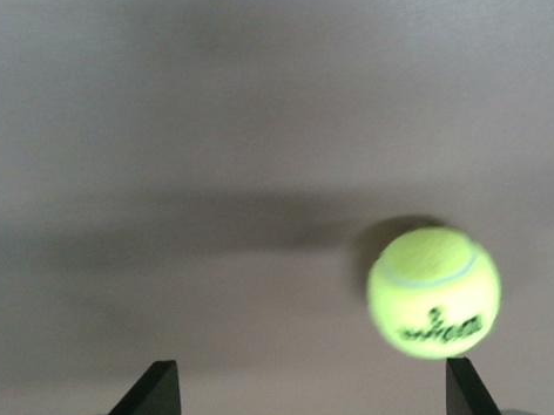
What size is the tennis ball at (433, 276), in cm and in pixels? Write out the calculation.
Actual size: about 6.5 cm
Edge pixels: (433, 226), (433, 358)
Apparent size = 358 - 226 = 132 px
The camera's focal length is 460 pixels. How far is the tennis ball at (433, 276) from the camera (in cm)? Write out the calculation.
Distance from the camera = focal length * actual size / apparent size = 460 * 6.5 / 132 = 22.7 cm
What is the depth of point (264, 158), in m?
0.238
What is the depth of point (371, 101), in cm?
22.8
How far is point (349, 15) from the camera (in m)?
0.210
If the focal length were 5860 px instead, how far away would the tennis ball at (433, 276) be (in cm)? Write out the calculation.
Distance from the camera = focal length * actual size / apparent size = 5860 * 6.5 / 132 = 288.6 cm
